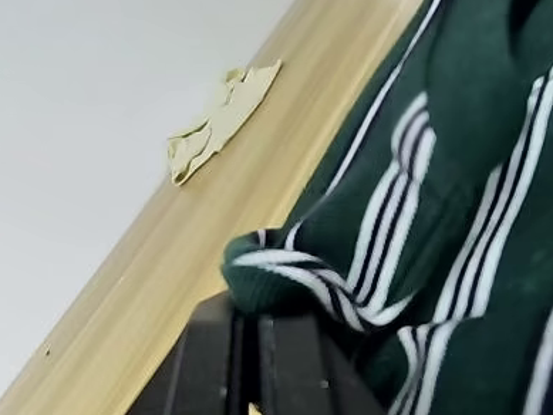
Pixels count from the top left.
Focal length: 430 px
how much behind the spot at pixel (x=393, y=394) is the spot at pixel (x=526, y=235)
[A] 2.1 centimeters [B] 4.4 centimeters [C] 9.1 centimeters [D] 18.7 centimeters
A

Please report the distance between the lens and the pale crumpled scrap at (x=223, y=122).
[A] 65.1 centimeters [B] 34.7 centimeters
A

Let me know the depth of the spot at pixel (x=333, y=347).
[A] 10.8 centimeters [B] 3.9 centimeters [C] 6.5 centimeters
C

